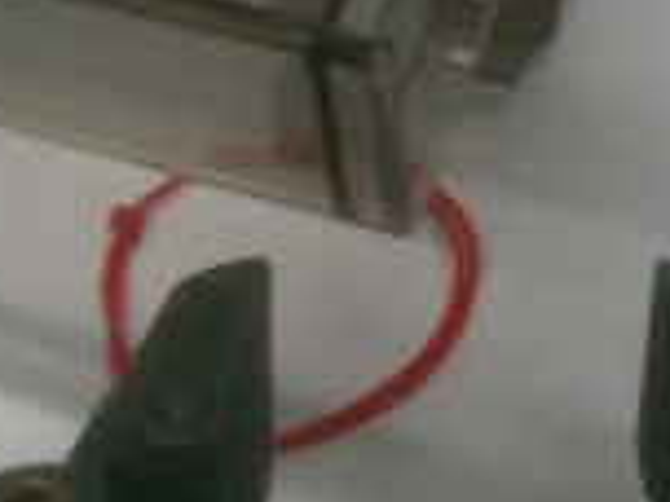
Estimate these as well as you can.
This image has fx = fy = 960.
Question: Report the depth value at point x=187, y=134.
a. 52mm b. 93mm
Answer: b. 93mm

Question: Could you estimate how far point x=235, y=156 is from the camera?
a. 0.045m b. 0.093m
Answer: b. 0.093m

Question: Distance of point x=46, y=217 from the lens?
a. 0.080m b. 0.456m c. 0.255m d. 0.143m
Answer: d. 0.143m

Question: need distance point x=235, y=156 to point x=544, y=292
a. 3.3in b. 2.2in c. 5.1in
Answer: b. 2.2in

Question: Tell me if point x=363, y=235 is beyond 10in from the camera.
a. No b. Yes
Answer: a. No

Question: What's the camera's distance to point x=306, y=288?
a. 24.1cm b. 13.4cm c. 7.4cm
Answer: b. 13.4cm

